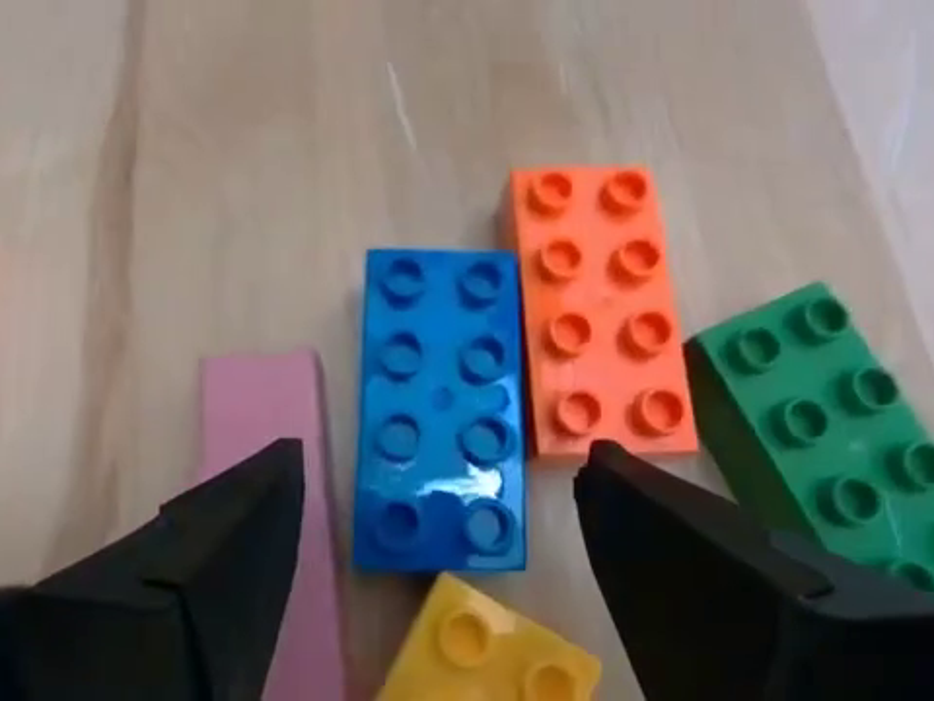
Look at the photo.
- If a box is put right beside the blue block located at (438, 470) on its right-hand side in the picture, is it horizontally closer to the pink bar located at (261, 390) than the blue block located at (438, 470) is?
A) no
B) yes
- A)
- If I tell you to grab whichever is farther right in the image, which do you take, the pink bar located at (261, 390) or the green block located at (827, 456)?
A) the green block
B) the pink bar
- A)
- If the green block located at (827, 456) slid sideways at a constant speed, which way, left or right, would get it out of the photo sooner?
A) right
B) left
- A)
